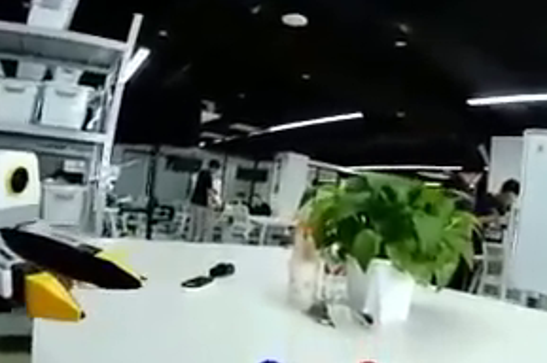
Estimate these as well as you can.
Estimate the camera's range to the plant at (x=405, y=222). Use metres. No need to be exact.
0.72 m
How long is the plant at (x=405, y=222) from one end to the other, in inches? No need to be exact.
14 in
